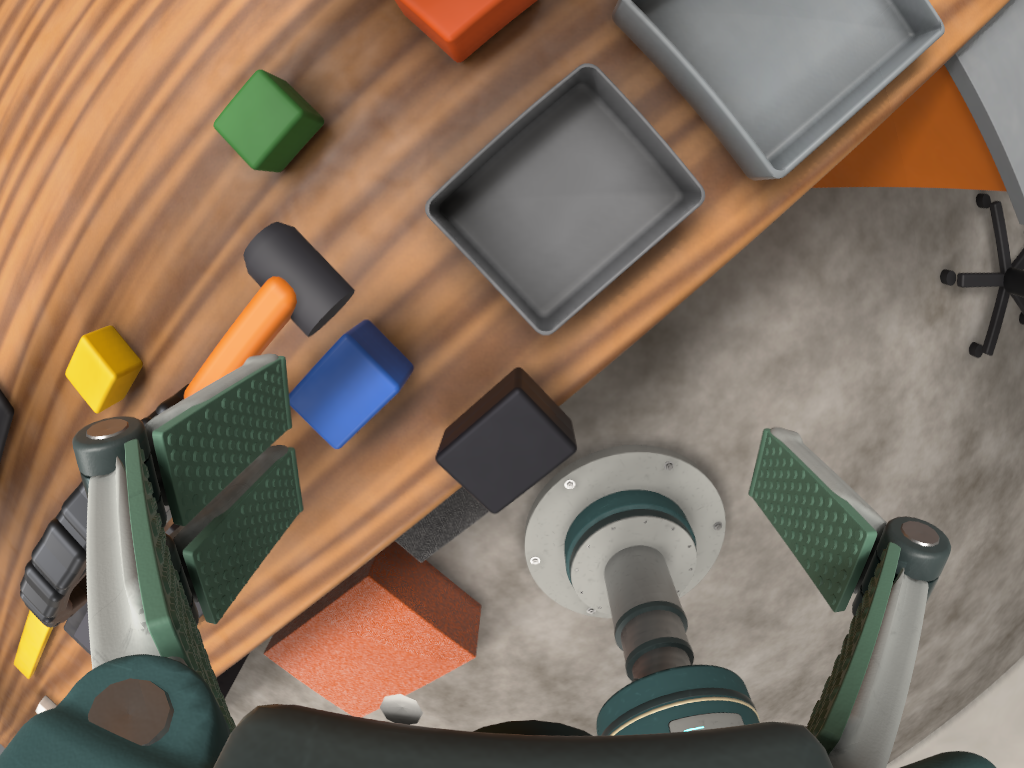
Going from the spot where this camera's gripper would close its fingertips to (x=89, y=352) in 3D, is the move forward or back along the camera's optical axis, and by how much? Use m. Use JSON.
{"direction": "forward", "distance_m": 0.213}

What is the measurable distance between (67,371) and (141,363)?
8.5 centimetres

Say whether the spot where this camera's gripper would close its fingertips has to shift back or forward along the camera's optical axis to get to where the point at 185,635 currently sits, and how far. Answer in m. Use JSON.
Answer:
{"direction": "back", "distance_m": 0.116}

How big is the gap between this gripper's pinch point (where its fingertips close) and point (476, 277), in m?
0.263

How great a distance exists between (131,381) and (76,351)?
0.225ft

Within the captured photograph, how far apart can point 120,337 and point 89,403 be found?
7.4 centimetres

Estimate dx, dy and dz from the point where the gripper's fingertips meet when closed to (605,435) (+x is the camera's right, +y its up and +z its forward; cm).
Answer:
(23.0, -10.6, 112.6)

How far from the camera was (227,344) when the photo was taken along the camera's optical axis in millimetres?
253

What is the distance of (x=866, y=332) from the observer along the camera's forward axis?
1.191 meters

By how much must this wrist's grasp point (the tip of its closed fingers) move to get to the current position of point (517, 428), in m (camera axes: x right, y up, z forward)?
(0.000, -0.010, 0.213)

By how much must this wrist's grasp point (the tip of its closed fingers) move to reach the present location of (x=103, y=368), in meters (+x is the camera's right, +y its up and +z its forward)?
(-0.390, 0.038, 0.218)

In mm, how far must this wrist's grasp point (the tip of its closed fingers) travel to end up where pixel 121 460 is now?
122

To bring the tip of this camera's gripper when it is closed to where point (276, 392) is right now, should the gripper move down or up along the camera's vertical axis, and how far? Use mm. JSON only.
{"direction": "up", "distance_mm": 20}

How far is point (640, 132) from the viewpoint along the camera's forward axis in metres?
0.350

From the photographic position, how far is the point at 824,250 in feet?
3.708

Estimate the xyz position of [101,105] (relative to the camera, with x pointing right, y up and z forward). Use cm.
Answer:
(-40.8, 27.7, 35.8)

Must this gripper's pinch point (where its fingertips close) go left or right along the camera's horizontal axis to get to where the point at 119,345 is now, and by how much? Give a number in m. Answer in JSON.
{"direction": "left", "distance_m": 0.395}

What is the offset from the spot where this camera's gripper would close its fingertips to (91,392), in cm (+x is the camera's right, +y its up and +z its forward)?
(-41.7, 1.5, 22.6)

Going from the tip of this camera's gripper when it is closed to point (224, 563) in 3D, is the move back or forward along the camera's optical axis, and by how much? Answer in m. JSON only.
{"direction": "back", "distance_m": 0.047}

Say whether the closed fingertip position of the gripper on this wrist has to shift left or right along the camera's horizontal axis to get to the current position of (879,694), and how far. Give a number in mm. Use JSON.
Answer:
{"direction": "right", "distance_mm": 60}
